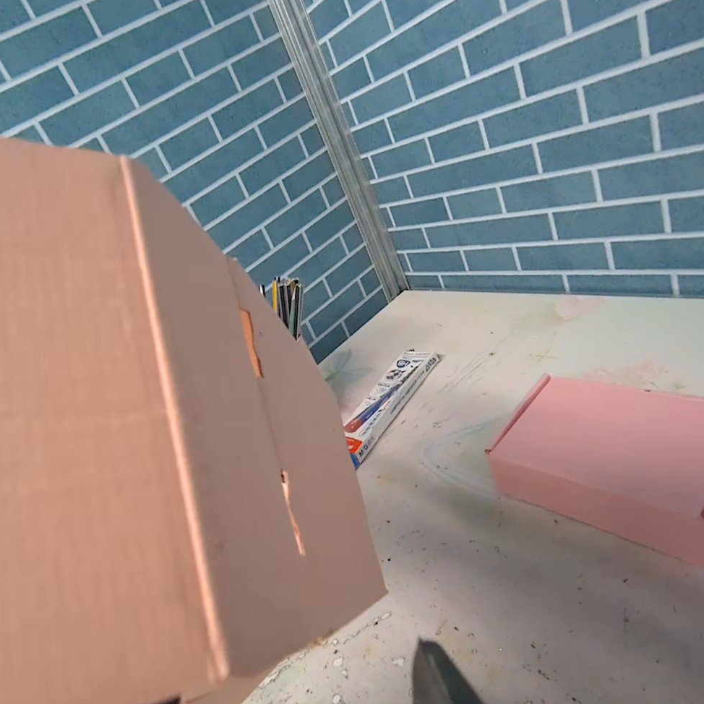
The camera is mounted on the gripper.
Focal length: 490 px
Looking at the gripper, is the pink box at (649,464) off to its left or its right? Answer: Right, that's it.
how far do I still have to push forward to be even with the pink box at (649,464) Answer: 21.2 cm ahead.
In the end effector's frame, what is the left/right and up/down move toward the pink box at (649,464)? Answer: It's 24.8 cm to the right and 10.4 cm down.
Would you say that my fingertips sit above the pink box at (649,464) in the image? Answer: No.
